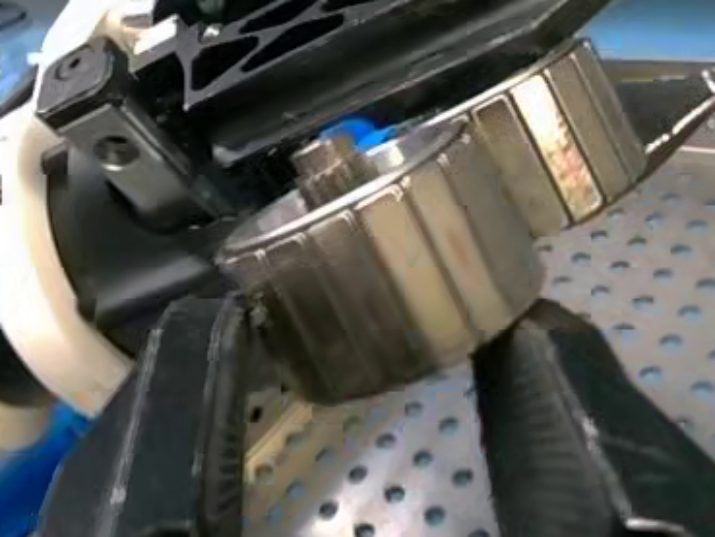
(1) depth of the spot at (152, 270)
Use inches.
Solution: 4.4
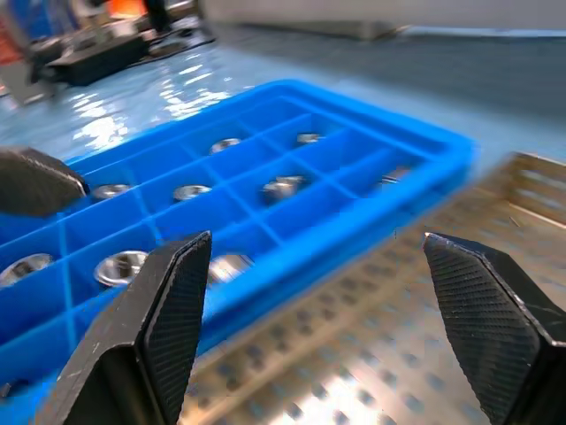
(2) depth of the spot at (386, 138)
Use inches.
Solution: 9.4
